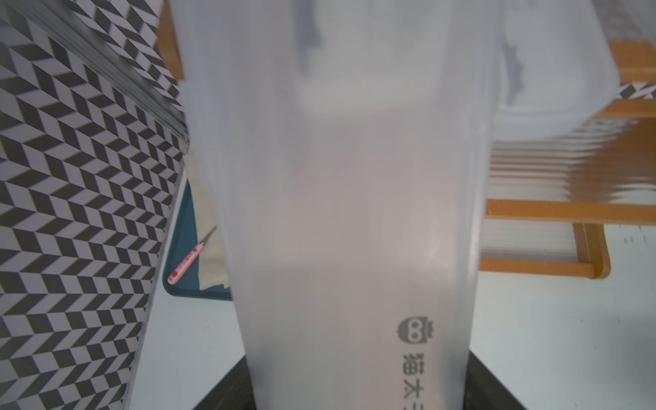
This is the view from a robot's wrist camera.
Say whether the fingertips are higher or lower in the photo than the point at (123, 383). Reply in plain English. In the photo, the fingertips appear higher than the point at (123, 383).
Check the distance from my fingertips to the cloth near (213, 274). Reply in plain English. The cloth is 41.6 cm away.
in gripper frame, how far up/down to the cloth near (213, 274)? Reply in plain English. You'd move 18.8 cm down.
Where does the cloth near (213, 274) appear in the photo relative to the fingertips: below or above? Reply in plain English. In the photo, the cloth near (213, 274) is above the fingertips.
